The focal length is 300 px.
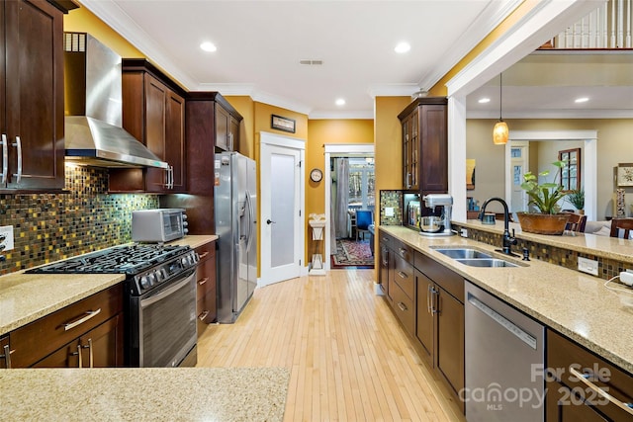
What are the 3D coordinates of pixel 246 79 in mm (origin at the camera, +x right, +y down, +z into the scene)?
(-920, -1735, 3951)

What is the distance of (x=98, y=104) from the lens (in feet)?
6.91

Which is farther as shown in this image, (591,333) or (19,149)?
(19,149)

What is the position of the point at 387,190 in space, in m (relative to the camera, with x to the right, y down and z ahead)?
(1.01, -0.30, 4.26)

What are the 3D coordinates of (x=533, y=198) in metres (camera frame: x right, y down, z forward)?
(1.61, -0.10, 2.22)

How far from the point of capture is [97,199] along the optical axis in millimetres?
2400

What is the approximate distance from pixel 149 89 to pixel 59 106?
3.63ft

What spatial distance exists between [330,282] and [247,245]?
1.75m

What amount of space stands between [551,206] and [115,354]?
9.47 feet

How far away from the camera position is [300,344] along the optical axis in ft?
9.11

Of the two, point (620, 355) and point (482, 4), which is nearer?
point (620, 355)

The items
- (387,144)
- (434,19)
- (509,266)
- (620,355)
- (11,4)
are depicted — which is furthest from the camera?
(387,144)

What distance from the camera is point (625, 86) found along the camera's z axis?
12.3 feet

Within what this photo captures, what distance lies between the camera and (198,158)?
3.27 m

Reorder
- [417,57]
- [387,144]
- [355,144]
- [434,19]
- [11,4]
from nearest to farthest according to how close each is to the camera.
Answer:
[11,4] < [434,19] < [417,57] < [387,144] < [355,144]

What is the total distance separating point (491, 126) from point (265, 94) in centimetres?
412

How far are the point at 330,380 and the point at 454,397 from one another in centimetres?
85

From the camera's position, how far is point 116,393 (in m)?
0.66

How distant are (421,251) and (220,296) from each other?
215 cm

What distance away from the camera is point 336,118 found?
5418 millimetres

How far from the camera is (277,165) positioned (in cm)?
477

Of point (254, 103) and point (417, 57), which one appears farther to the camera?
point (254, 103)

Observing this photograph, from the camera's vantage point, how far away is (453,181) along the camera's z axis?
3.34 metres
